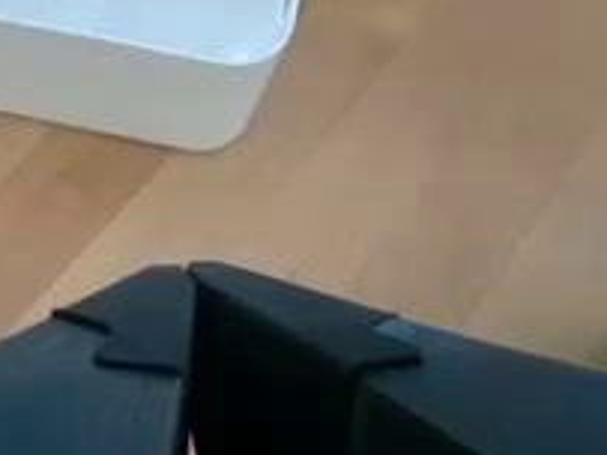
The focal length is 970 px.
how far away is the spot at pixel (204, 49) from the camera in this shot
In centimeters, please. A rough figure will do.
46
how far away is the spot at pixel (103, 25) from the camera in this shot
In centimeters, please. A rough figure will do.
45
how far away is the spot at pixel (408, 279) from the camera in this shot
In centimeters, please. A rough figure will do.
43
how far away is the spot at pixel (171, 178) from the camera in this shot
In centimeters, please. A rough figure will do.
43
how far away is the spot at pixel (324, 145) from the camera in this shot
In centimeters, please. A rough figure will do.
45
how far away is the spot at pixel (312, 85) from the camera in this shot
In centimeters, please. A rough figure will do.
47
